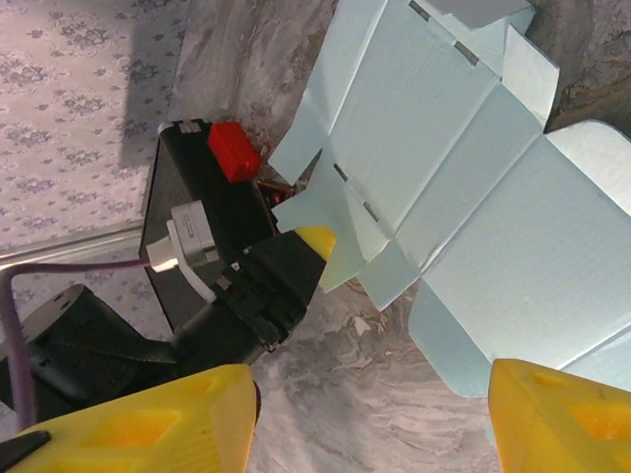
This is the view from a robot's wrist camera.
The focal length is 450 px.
**Question:** State the distance between the gripper fingertips and the red block at pixel column 237, row 157.
a. 0.60 m b. 0.40 m c. 0.27 m
**Answer:** b. 0.40 m

